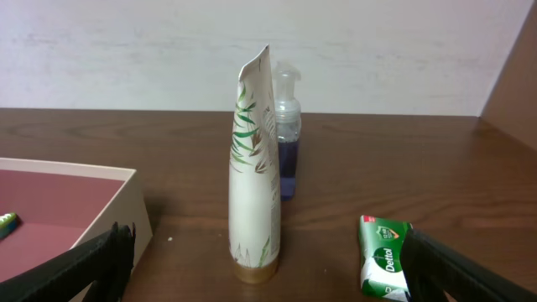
To get the green Dettol soap out of the picture by the longest sideways route, do I slide it right or left?
Answer: Left.
If this photo were rotated 180 degrees, which side would the green Dettol soap be on, right or left?
Answer: Left.
If objects were handed over in order from the top of the image to the bottom, which of the white leaf-printed tube or the green Dettol soap would be handed over first?
Answer: The white leaf-printed tube.
